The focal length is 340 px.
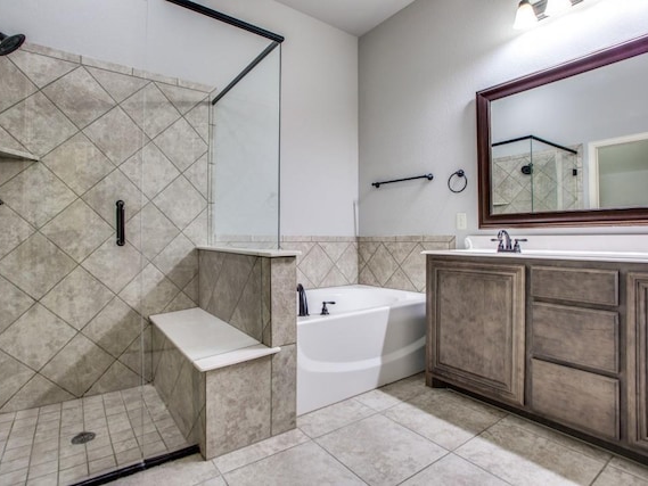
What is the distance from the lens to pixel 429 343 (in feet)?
6.84

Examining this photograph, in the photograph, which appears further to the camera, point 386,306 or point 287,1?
point 287,1

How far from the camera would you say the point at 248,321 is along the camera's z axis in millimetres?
1706

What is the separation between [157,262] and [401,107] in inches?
88.1

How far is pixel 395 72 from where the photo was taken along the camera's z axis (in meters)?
2.93

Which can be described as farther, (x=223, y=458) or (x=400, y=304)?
(x=400, y=304)

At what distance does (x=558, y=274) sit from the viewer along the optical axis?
1.57 meters

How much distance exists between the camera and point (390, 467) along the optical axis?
1.37m

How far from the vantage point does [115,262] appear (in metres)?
2.01

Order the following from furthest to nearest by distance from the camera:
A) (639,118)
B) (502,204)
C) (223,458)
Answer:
(502,204), (639,118), (223,458)

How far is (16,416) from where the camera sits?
1.64 m

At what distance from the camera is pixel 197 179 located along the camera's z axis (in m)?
2.29

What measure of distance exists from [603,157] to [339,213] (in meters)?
1.83

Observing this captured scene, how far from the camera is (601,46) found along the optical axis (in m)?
1.88

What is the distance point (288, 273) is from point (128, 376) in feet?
4.14

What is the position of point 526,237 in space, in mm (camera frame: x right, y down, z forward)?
(1222, -34, 2132)

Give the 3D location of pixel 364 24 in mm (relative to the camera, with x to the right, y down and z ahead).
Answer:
(357, -1931, 3058)

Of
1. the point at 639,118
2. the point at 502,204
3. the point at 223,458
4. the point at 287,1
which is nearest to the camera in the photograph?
the point at 223,458

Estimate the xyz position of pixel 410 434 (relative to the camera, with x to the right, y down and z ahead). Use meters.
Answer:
(0.40, 0.88, 1.60)

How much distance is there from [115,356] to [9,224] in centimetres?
90

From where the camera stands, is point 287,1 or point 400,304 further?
point 287,1

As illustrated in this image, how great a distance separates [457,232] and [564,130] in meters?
0.86

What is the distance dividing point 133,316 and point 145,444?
2.76ft
